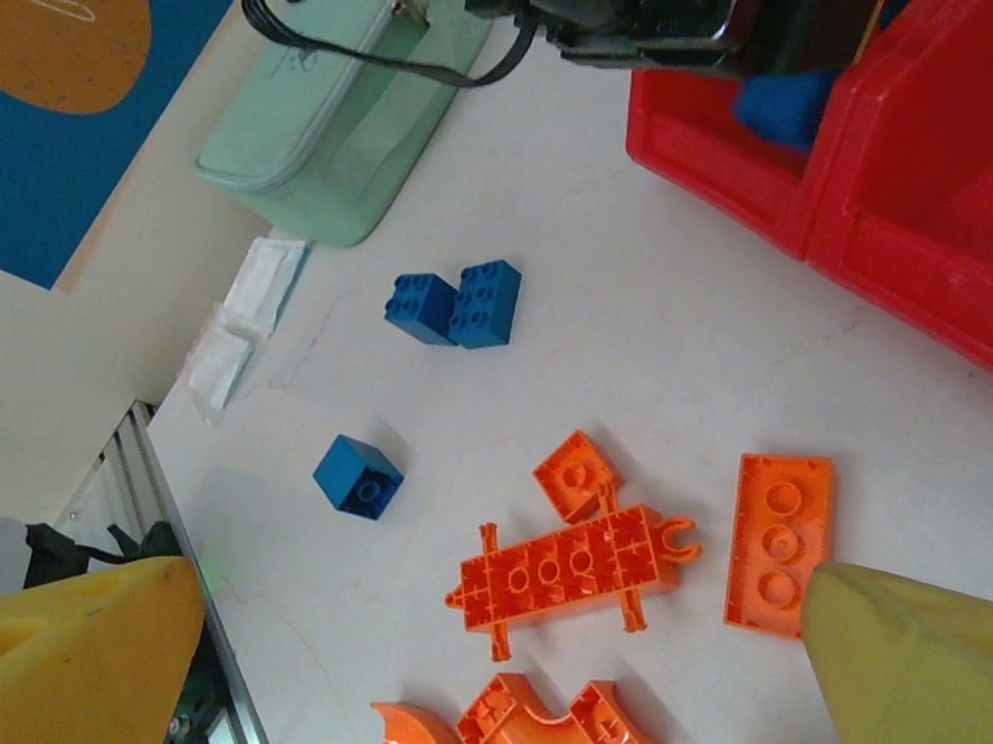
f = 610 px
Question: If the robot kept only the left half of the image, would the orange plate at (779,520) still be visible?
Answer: no

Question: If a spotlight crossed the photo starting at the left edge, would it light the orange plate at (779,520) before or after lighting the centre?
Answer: after

